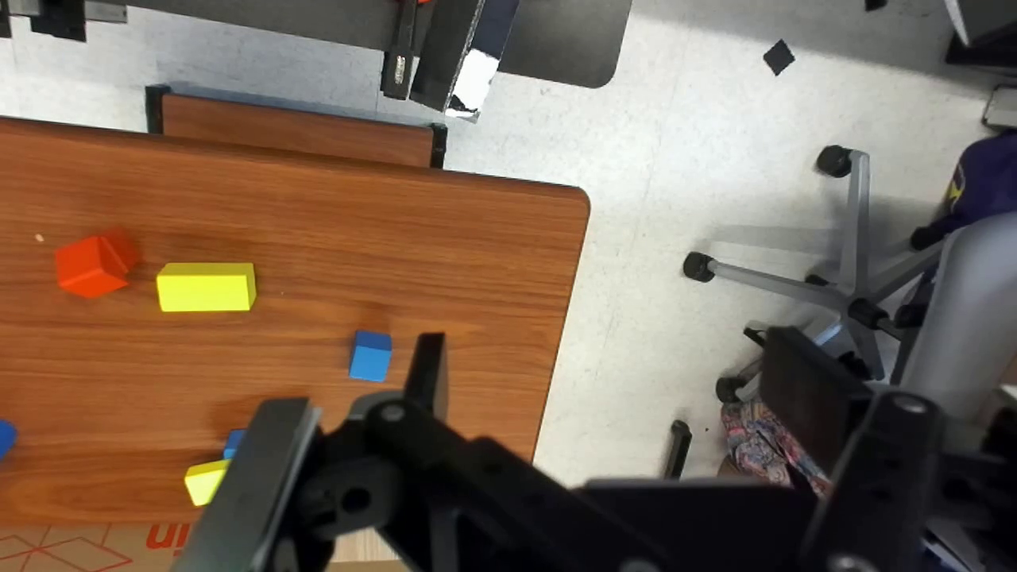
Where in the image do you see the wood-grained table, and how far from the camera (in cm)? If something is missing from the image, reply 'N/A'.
(396, 245), 46 centimeters

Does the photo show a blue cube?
yes

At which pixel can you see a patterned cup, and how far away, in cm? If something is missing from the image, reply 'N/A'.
N/A

